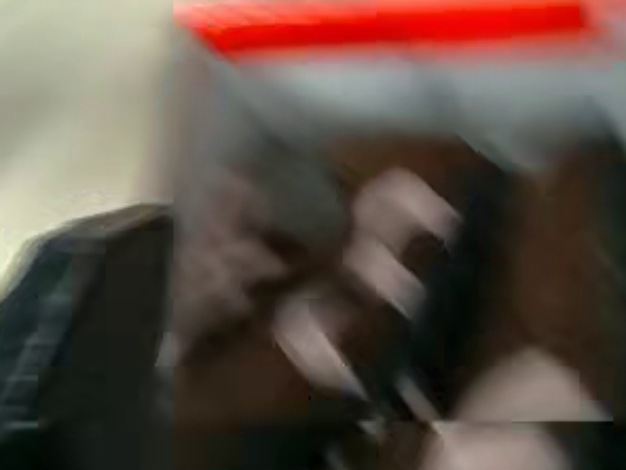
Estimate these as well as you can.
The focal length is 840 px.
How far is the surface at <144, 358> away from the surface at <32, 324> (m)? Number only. 0.019
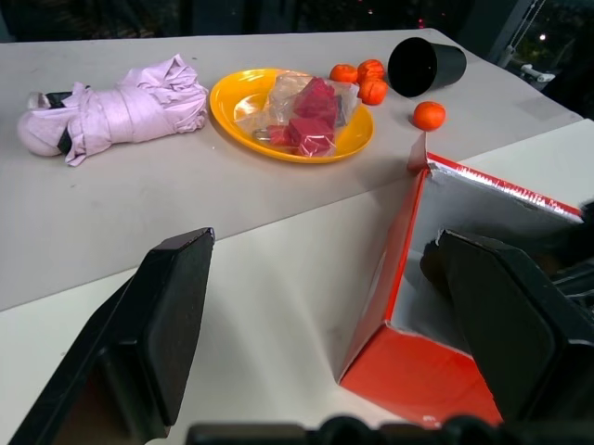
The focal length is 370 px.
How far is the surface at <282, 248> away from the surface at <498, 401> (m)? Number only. 0.234
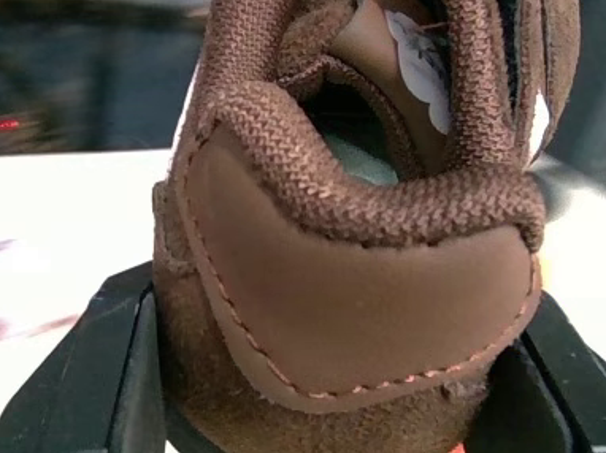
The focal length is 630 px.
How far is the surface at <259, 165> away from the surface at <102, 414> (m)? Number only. 0.031
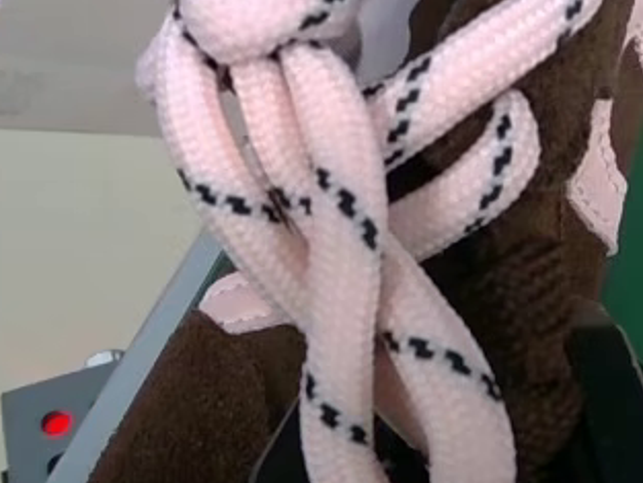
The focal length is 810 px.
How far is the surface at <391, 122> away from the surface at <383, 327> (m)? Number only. 0.016
